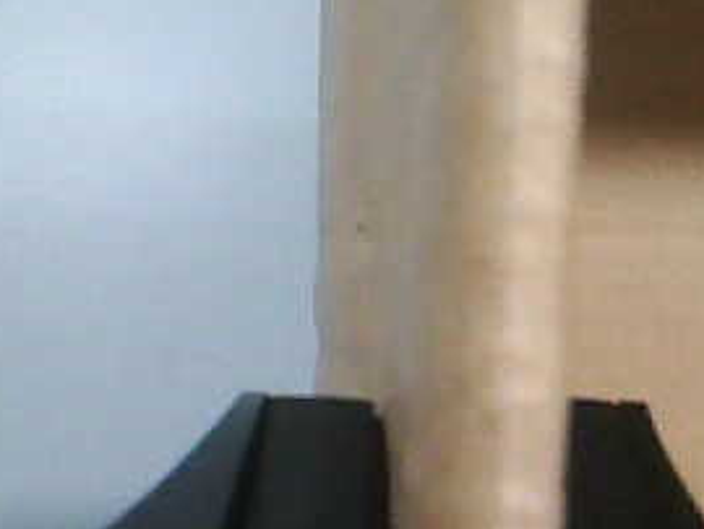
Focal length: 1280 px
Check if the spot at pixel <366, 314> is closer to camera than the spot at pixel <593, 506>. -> no
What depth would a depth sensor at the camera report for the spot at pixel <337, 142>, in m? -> 0.178m
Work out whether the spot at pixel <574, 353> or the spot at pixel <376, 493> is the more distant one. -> the spot at pixel <574, 353>
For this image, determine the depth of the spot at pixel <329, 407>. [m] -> 0.109m
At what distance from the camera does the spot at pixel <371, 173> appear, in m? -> 0.123m
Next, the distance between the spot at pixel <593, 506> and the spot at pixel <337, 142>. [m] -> 0.093m
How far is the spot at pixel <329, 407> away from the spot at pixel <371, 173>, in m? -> 0.025m
